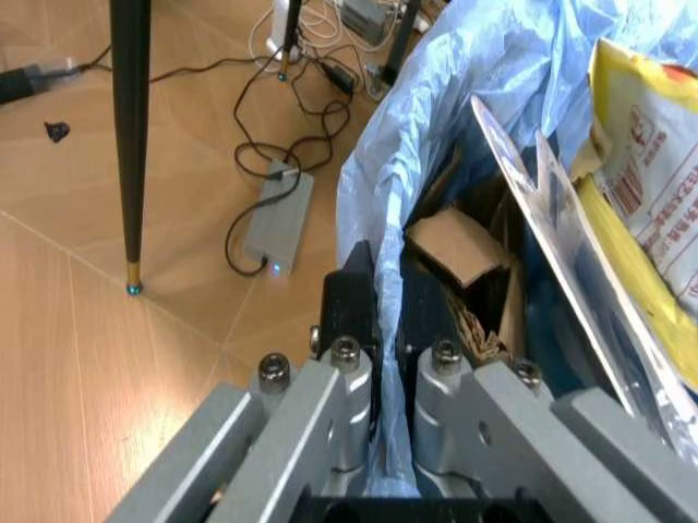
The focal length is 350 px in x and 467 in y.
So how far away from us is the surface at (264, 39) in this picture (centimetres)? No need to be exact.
133 cm
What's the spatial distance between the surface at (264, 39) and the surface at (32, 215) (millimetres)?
859 mm
